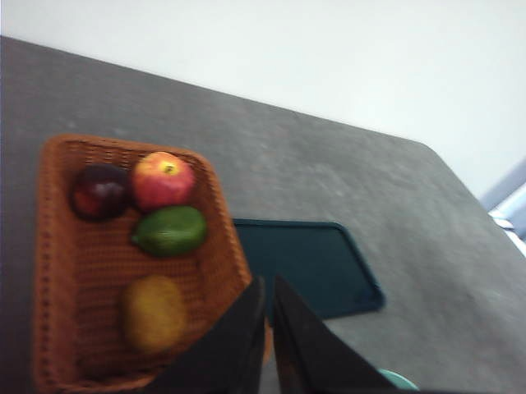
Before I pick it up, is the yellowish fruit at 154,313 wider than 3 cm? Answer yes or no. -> Yes
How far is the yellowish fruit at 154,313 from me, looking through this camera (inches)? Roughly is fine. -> Around 13 in
